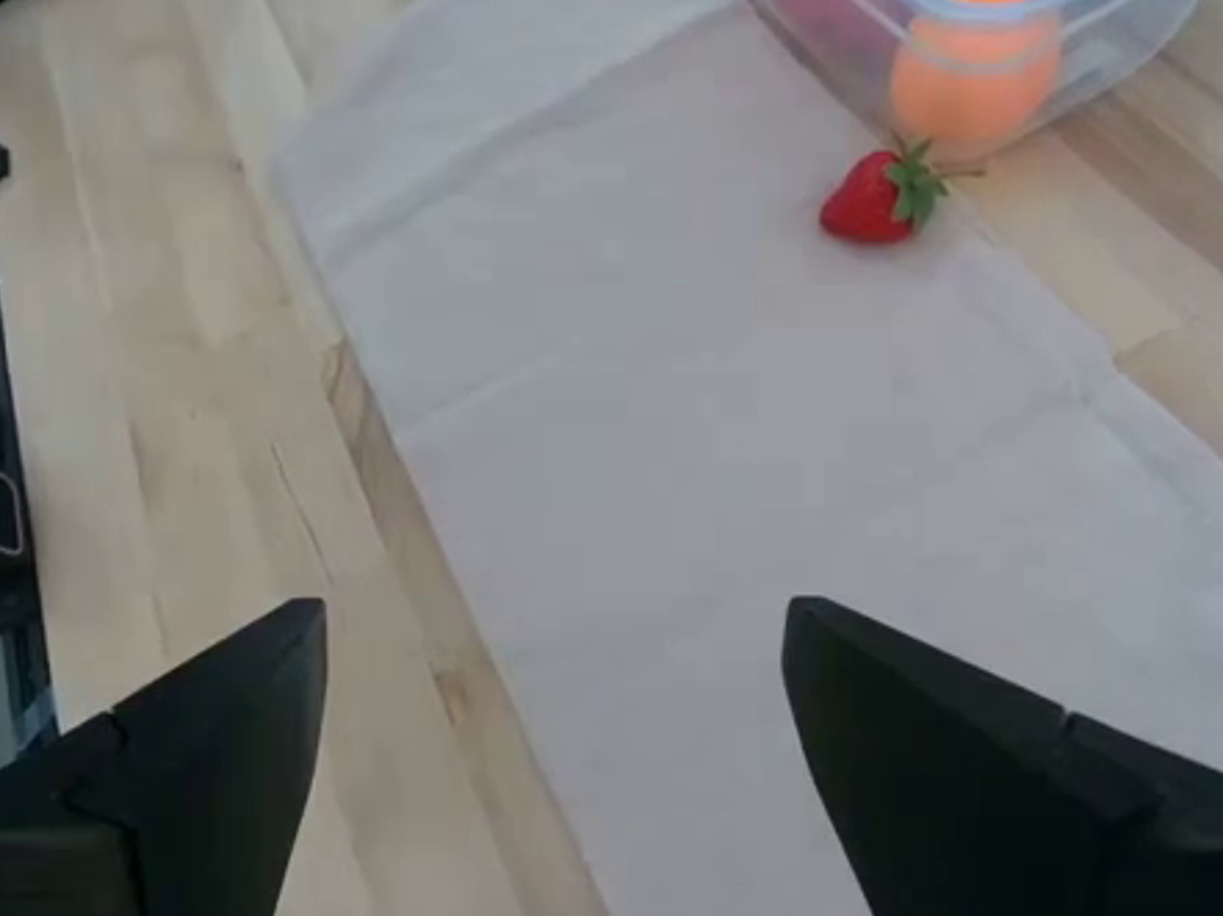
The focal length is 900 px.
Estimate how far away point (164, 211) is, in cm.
46.8
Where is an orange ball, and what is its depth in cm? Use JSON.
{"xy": [975, 70], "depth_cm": 30.2}
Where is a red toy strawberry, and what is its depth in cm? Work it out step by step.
Pixel: (875, 211)
Edges: (846, 239), (926, 159)
Apparent span = √((926 − 846)² + (239 − 159)²) = 113 px
True span ≈ 4.0 cm
Distance = focal length × true span ÷ apparent span = 900 × 4.0 ÷ 113 = 31.9 cm
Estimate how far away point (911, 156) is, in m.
0.334
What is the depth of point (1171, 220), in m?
0.311
